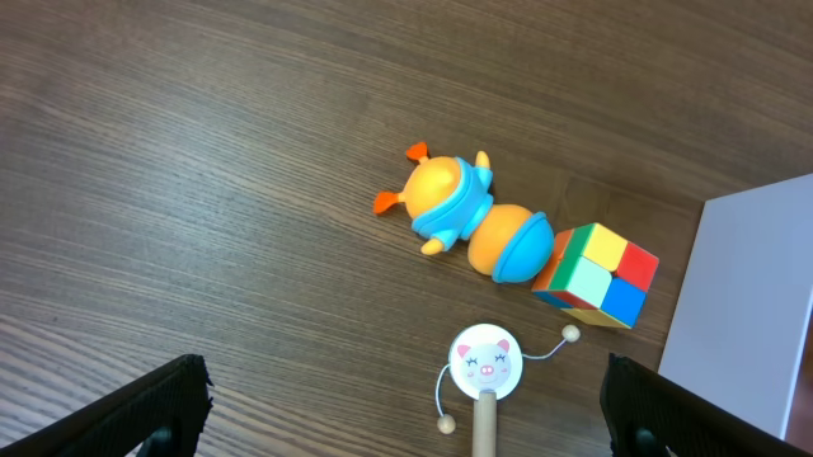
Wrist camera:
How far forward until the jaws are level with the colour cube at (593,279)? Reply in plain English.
The forward offset of the colour cube at (593,279) from the gripper's fingertips along the tool axis is 5.6 in.
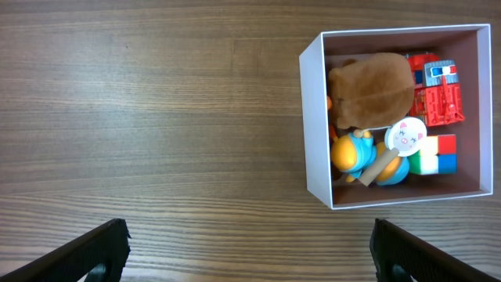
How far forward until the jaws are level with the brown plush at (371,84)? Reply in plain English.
The forward offset of the brown plush at (371,84) from the gripper's fingertips along the tool axis is 8.5 in.
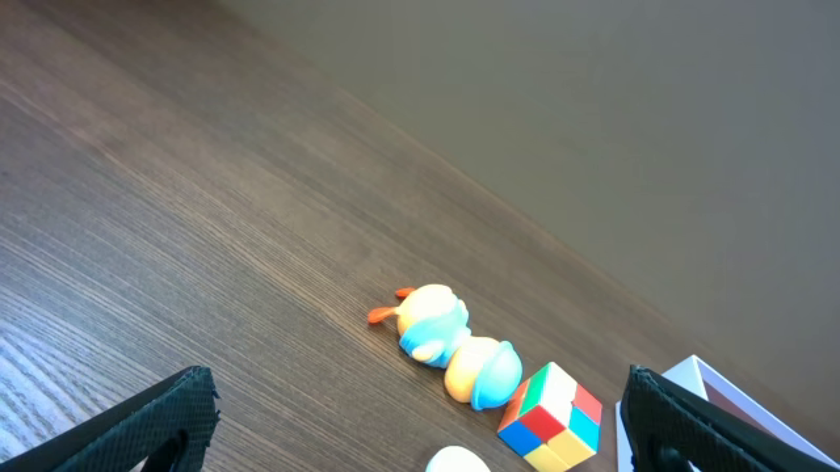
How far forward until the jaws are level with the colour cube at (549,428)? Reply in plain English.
The forward offset of the colour cube at (549,428) from the gripper's fingertips along the tool axis is 5.2 in.
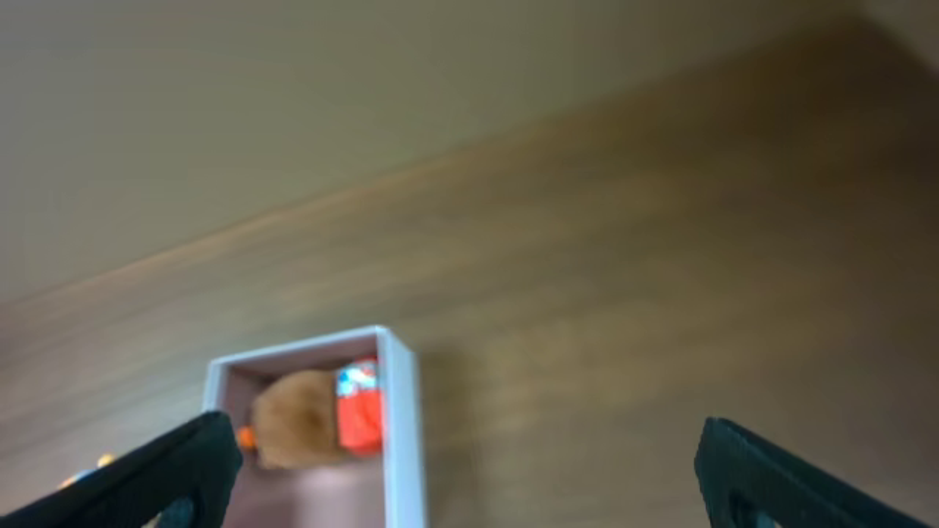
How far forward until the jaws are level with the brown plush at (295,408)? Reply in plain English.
The forward offset of the brown plush at (295,408) from the gripper's fingertips along the tool axis is 11.1 in.
